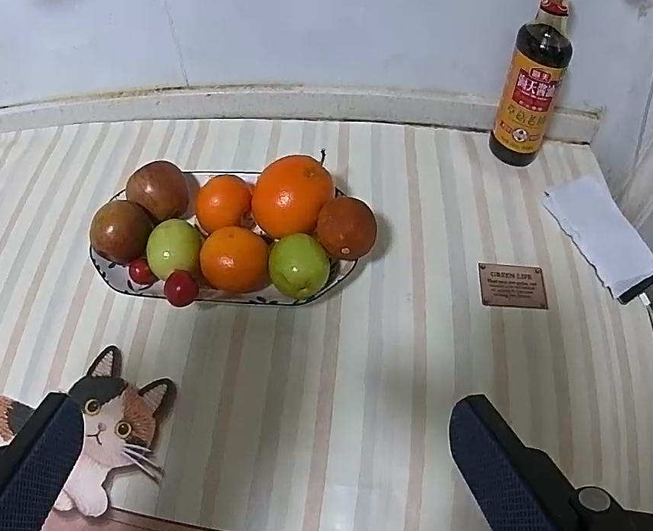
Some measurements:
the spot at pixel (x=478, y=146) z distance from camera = 56 cm
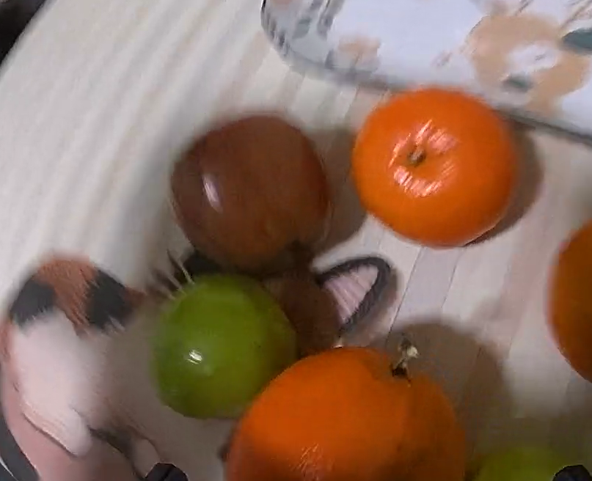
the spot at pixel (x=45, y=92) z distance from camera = 31 cm
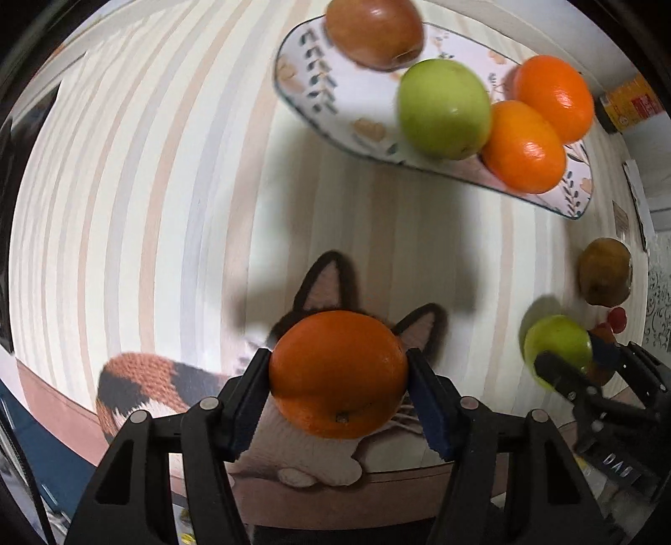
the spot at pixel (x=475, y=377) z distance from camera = 15 cm
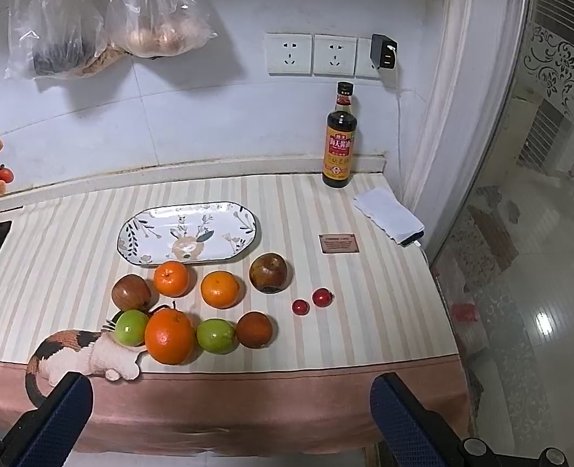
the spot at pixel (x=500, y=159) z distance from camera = 55 cm
